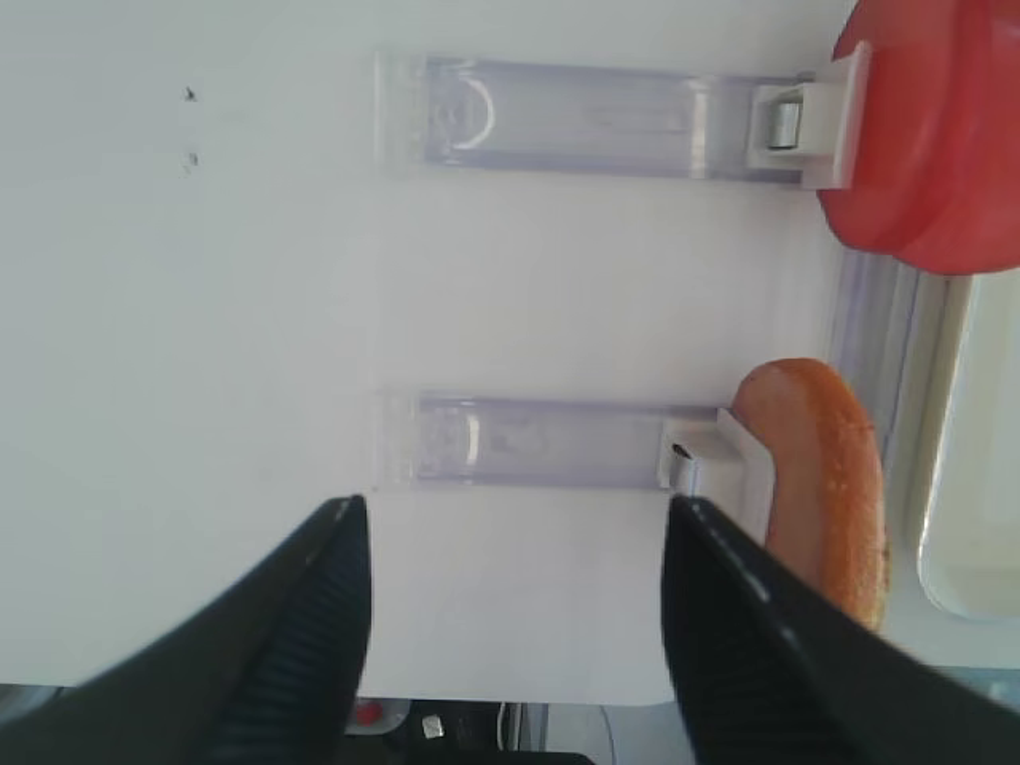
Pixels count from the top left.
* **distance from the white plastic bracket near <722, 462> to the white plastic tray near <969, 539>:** 13.2 centimetres
